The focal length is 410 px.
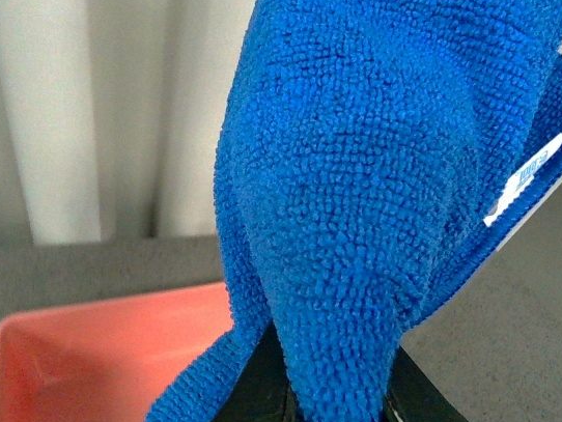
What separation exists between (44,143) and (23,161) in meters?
0.036

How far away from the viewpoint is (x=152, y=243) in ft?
1.682

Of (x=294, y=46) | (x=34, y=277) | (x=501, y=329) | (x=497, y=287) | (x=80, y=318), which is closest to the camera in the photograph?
(x=294, y=46)

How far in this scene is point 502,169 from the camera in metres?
0.096

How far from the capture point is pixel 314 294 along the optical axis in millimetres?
68

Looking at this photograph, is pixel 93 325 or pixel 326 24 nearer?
pixel 326 24

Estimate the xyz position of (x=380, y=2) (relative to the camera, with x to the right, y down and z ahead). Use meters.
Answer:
(0.022, -0.046, 0.091)

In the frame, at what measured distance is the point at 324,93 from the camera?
0.082 m

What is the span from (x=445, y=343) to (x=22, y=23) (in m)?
0.550

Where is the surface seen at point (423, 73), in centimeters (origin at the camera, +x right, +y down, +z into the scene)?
(3.0, -2.9, 8.7)

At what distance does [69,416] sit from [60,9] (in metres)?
0.329

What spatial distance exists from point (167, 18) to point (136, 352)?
1.002 feet

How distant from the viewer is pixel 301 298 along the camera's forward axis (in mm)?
69

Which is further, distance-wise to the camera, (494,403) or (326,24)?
(494,403)

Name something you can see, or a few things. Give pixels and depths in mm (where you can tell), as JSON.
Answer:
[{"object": "towel", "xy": [377, 169], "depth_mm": 75}, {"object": "small white label", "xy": [523, 179]}]

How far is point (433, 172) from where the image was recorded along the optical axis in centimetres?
7.8

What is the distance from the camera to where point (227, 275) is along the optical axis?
4.13 inches

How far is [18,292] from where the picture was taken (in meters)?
0.415
